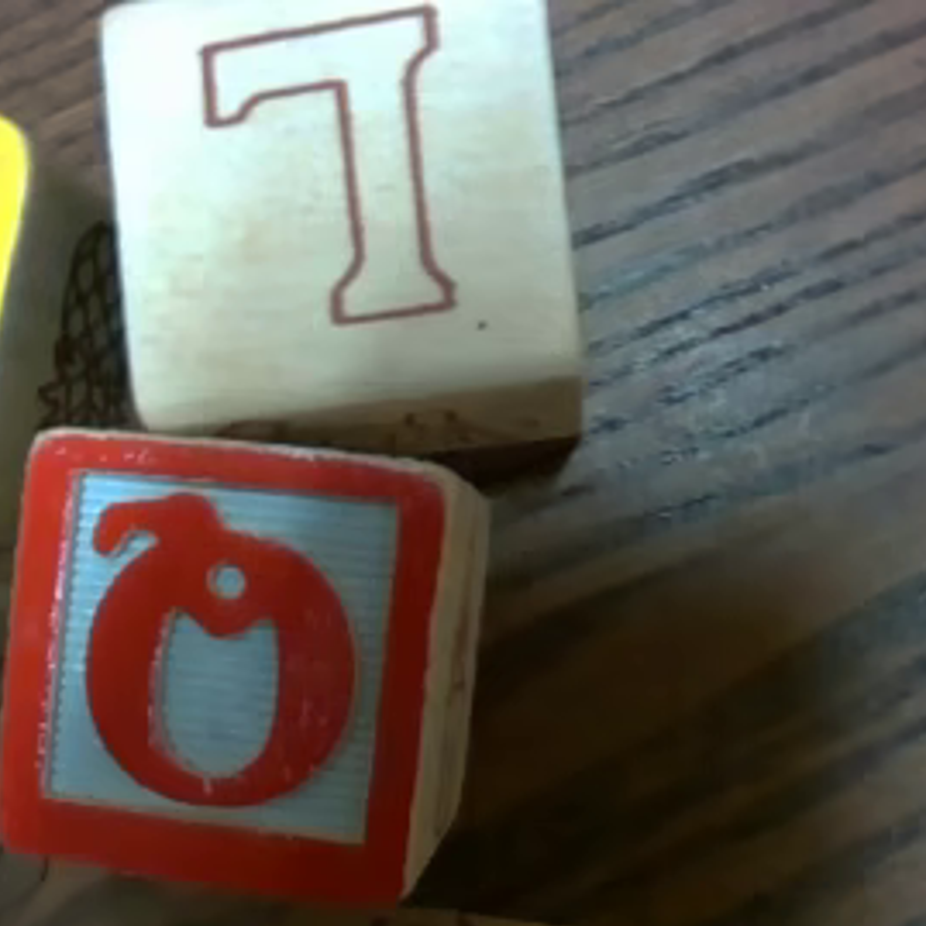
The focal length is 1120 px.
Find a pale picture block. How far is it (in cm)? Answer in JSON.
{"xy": [335, 125], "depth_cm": 7.3}
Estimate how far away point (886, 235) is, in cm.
9.6
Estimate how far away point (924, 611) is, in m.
0.096
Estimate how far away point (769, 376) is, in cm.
9.8
